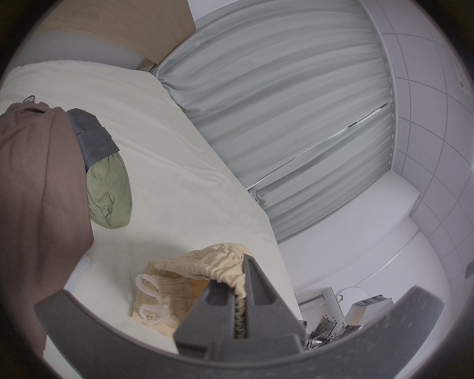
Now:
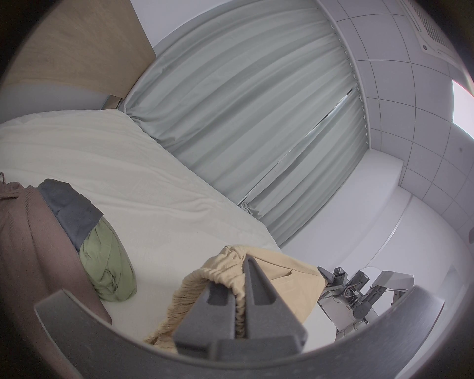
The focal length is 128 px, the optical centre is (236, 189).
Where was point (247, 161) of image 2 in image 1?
[266, 148]
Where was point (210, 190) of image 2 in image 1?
[224, 167]
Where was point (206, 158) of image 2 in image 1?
[226, 136]
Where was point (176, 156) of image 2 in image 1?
[198, 128]
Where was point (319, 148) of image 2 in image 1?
[340, 154]
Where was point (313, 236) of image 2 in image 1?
[313, 240]
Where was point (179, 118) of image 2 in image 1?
[208, 92]
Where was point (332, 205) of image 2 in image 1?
[339, 216]
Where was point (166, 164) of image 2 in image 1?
[187, 131]
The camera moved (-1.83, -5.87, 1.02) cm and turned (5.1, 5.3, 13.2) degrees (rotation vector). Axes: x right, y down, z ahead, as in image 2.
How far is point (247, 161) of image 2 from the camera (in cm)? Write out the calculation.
In image 1: (266, 148)
Lens distortion: small
With the camera's turn undone = (266, 148) rotated by (-5.1, -5.3, -13.2) degrees = (245, 156)
Shift in y = 156 - 161 = -5 px, too small to triangulate
Depth by eye ≈ 121.0 cm
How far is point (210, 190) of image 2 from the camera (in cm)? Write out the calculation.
In image 1: (224, 167)
Lens distortion: small
With the camera's turn undone = (224, 167) rotated by (-5.1, -5.3, -13.2) degrees = (209, 183)
Shift in y = 183 - 190 = -7 px, too small to triangulate
Depth by eye ≈ 107.5 cm
